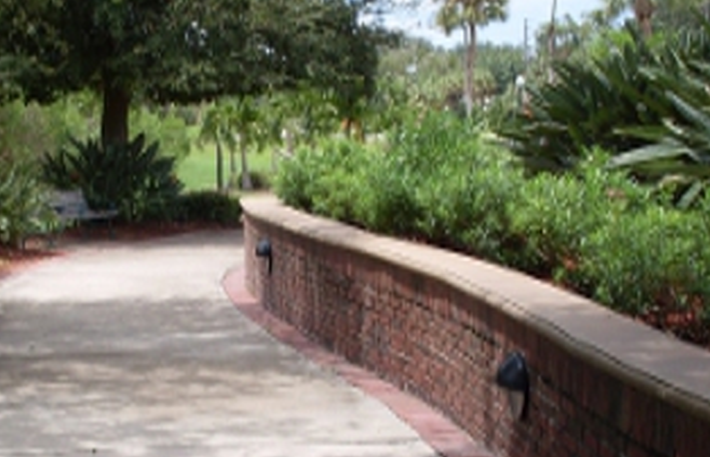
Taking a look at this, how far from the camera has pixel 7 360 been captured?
1055cm

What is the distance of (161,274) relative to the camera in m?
16.4

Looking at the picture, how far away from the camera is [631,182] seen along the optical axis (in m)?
9.29

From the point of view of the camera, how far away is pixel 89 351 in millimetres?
10989

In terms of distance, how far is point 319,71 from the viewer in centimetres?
2243

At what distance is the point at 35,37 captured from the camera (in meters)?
21.7

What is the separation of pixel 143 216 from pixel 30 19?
135 inches

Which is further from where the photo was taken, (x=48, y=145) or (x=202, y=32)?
(x=48, y=145)

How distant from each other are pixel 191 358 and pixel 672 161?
11.4 ft

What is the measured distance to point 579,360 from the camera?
607cm

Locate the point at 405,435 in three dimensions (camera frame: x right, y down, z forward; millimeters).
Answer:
(258, 1048, 8009)

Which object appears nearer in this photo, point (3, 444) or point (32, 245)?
point (3, 444)

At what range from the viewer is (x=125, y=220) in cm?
2322

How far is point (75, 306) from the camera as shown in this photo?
44.8 ft

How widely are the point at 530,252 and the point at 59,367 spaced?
3372mm

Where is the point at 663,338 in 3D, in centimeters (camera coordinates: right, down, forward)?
(118, 42, 618)

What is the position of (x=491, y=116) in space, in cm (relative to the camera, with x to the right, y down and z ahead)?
(126, -104, 1493)

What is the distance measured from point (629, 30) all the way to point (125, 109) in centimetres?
1400

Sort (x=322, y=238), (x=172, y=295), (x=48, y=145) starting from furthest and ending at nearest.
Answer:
(x=48, y=145) → (x=172, y=295) → (x=322, y=238)

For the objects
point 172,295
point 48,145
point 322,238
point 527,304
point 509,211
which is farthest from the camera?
point 48,145

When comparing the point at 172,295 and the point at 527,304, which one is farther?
the point at 172,295

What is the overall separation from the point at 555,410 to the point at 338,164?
315 inches

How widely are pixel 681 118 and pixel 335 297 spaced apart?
2.57m
